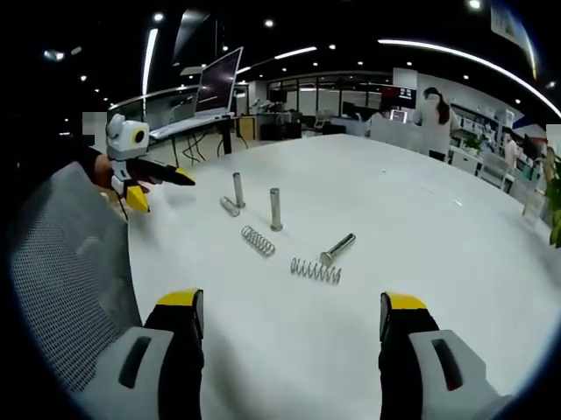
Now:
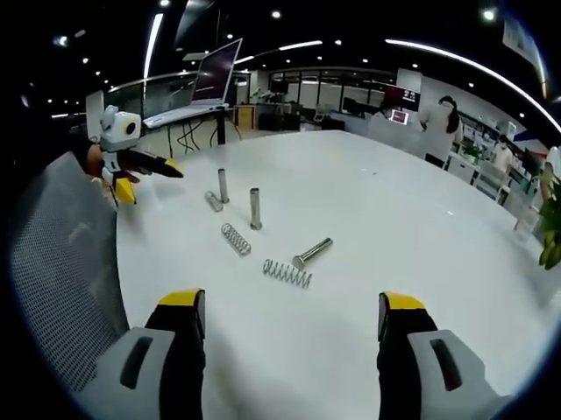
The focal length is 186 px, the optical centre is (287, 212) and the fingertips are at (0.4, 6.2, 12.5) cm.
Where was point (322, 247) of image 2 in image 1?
[347, 242]
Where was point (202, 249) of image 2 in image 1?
[222, 253]
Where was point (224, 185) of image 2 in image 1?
[240, 189]
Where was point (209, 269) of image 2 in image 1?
[231, 273]
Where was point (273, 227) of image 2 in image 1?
[293, 228]
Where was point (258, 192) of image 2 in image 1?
[278, 192]
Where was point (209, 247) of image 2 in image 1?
[228, 251]
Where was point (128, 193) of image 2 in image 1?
[140, 201]
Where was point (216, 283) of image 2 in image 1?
[240, 285]
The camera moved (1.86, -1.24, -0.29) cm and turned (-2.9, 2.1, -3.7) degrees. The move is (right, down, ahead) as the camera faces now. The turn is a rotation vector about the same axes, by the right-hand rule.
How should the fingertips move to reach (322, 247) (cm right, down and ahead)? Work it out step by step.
Same point in image 1: (347, 242)
Lens distortion: too large to triangulate
Estimated depth ~ 22.2 cm
Right of the camera ~ 4.4 cm
Down from the camera ~ 4.2 cm
From the fingertips = (right, down, depth) - fingertips = (4.4, 4.2, 22.2) - (0.4, 6.2, 12.5) = (4.0, -2.0, 9.7) cm
Would the fingertips close on that exact spot? no
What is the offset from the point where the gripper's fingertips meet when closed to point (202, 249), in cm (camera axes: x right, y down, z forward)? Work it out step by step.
Same point in image 1: (222, 253)
Lens distortion: too large to triangulate
Estimated depth ~ 21.2 cm
Right of the camera ~ -10.7 cm
Down from the camera ~ 4.6 cm
From the fingertips = (right, down, depth) - fingertips = (-10.7, 4.6, 21.2) - (0.4, 6.2, 12.5) = (-11.1, -1.6, 8.7) cm
Would the fingertips close on that exact spot? no
